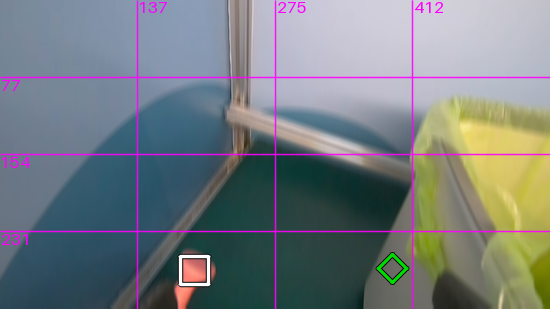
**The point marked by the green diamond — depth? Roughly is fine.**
280 millimeters.

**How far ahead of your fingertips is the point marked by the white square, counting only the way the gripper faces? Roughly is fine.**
122 millimeters.

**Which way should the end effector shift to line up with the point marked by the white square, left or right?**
Left.

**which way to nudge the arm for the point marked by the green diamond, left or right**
Right.

